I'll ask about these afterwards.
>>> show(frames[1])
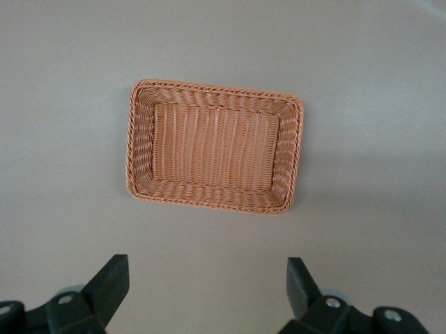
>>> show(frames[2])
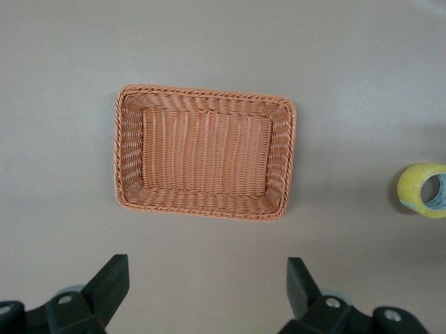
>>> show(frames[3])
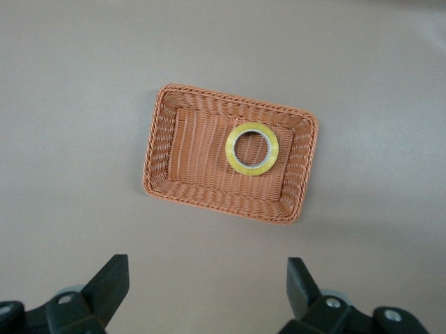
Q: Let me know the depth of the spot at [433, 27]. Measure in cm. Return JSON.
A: {"value_cm": 58.9}
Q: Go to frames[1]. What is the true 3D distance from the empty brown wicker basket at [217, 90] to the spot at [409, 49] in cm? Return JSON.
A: {"value_cm": 41.6}
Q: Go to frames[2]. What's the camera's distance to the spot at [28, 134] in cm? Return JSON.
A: {"value_cm": 57.7}
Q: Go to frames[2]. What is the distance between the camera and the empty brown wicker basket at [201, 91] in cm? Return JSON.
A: {"value_cm": 50.7}
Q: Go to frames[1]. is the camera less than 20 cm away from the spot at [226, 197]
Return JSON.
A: {"value": false}
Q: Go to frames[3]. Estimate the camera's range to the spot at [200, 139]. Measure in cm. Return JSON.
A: {"value_cm": 62.4}
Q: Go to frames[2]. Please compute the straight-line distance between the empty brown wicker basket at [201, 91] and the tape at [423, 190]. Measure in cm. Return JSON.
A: {"value_cm": 52.1}
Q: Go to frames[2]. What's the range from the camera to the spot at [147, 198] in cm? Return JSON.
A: {"value_cm": 56.5}
